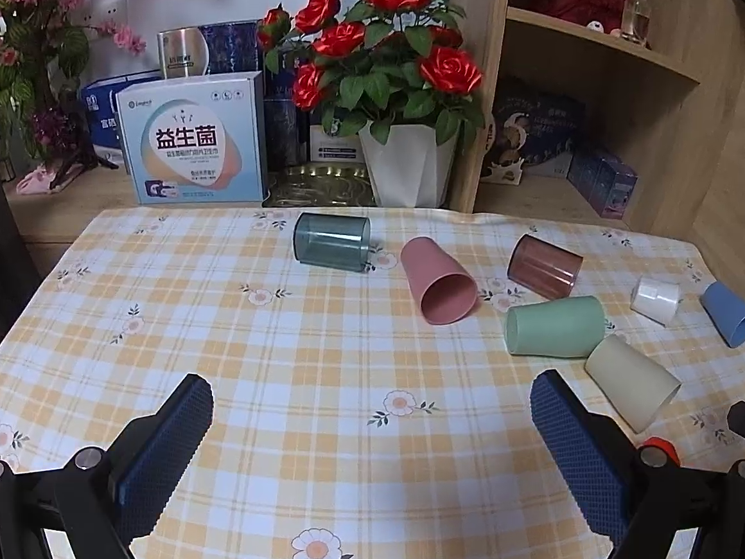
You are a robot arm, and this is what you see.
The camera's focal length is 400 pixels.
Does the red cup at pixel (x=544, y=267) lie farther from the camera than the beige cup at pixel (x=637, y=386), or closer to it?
farther
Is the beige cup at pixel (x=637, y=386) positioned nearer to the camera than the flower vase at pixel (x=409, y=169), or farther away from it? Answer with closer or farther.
closer
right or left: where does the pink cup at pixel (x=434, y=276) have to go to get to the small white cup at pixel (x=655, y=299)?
right
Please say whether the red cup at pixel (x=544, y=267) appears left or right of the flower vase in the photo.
right
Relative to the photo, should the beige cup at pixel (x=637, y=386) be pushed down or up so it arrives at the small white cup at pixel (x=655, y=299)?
up
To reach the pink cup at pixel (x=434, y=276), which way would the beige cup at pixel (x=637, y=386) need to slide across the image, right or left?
left
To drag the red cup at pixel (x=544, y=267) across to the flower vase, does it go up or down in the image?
up
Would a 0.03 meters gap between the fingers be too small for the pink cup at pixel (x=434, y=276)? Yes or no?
yes
